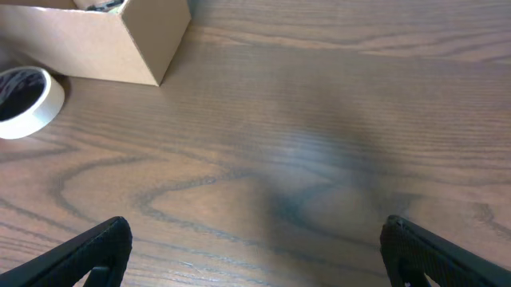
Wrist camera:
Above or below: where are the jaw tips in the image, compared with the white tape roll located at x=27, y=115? Below.
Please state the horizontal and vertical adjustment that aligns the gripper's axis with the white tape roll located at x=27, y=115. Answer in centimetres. Left 25 cm, down 2 cm.
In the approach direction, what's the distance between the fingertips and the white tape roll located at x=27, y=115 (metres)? 0.20 m.
